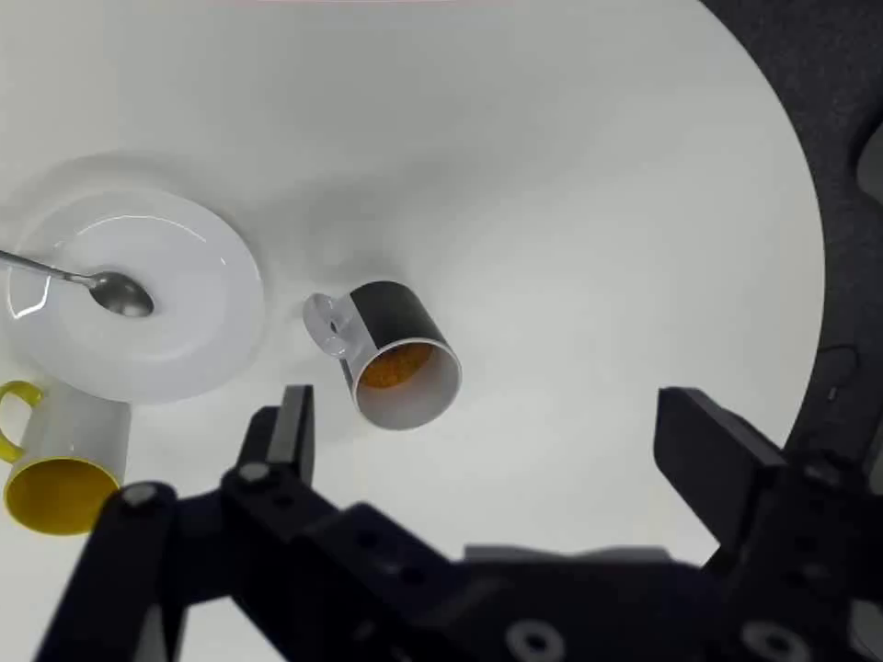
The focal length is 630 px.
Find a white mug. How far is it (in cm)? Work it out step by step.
Pixel: (77, 428)
Edges: (43, 533), (60, 382)
Size in pixels = √((60 - 43)² + (533 - 382)²) = 152 px
True size ≈ 11.9 cm
Depth = focal length × true size / size in pixels = 630 × 11.9 / 152 = 49.3 cm
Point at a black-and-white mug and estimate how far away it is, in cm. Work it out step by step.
Pixel: (390, 313)
Edges: (348, 291), (431, 420)
Size in pixels = √((431 - 348)² + (420 - 291)²) = 153 px
True size ≈ 12.8 cm
Depth = focal length × true size / size in pixels = 630 × 12.8 / 153 = 52.7 cm
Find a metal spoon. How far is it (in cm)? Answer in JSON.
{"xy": [119, 293], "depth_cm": 48.8}
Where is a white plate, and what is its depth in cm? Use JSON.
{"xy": [184, 354], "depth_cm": 53.7}
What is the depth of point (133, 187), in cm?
45.8
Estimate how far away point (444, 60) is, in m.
0.461
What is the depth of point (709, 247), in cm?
61.1
